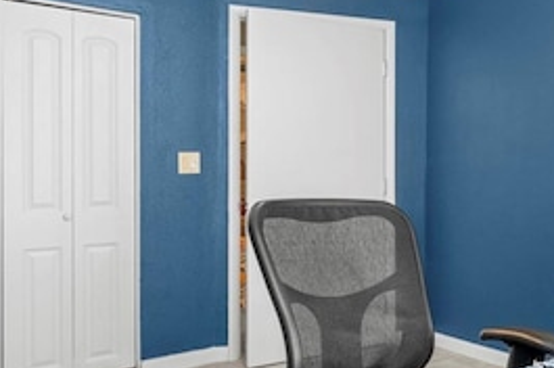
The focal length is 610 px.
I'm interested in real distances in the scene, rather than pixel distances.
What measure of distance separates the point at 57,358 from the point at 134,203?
0.91 m

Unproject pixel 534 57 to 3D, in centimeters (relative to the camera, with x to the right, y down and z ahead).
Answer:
(147, -73, 328)

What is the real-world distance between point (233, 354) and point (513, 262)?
1824 mm

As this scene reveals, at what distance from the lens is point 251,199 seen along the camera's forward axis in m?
3.90

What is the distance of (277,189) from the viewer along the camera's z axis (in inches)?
154

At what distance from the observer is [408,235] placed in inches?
71.1

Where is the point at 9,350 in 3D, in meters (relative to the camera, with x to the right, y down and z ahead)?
(-1.32, 0.86, 3.56)

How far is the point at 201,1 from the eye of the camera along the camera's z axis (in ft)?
12.8

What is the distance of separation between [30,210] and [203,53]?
1283 millimetres

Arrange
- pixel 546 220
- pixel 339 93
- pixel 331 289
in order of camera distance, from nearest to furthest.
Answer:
1. pixel 331 289
2. pixel 546 220
3. pixel 339 93

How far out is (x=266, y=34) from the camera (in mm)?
3884

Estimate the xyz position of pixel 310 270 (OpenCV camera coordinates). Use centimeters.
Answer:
(10, 23, 167)

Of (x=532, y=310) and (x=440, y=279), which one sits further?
(x=440, y=279)

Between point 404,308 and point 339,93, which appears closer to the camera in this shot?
point 404,308

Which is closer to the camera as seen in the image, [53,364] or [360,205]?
[360,205]

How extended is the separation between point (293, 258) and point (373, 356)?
36 centimetres

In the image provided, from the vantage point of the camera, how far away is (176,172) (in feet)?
12.7

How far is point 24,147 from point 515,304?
9.26ft

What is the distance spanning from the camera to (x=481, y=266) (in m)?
3.68

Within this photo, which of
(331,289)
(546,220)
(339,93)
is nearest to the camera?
(331,289)

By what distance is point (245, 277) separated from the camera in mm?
3925

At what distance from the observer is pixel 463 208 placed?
151 inches

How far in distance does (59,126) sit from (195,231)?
0.93m
